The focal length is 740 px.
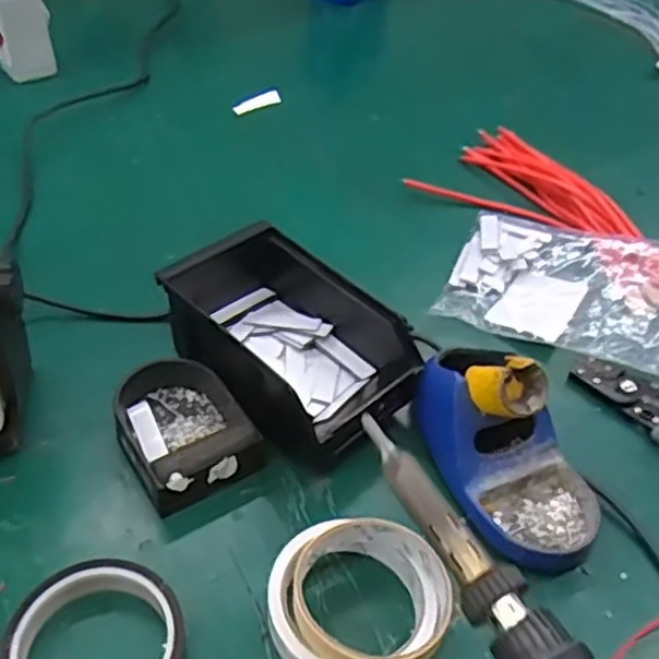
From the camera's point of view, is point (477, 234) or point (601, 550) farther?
point (477, 234)

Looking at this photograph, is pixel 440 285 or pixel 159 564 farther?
pixel 440 285

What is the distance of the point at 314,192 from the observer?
718 millimetres

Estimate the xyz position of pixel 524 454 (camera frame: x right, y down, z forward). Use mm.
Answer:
(125, 80, 488)

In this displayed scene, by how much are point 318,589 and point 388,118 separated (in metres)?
0.551

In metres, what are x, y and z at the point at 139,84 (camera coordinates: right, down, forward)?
(-0.223, -0.287, 0.856)

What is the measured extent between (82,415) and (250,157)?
347mm

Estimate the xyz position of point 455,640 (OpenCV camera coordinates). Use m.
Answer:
(0.069, 0.172, 0.420)

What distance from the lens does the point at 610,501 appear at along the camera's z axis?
49.4 centimetres

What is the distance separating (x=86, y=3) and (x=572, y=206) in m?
0.777

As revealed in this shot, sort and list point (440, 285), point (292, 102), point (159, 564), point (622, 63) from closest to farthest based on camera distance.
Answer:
point (159, 564) < point (440, 285) < point (292, 102) < point (622, 63)

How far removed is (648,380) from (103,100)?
0.621 m

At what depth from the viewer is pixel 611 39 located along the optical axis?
1.015 meters

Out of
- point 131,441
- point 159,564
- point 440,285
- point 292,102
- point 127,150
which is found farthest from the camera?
point 292,102

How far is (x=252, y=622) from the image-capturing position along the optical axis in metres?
0.423

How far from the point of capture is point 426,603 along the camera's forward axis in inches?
16.68

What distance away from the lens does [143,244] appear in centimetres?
64.8

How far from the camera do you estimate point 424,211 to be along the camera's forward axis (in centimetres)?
71.0

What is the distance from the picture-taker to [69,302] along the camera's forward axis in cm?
58.1

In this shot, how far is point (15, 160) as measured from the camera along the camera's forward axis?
27.62 inches

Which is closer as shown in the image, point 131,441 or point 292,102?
point 131,441

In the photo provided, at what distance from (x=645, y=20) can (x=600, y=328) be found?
686 millimetres

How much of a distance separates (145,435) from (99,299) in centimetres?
14.3
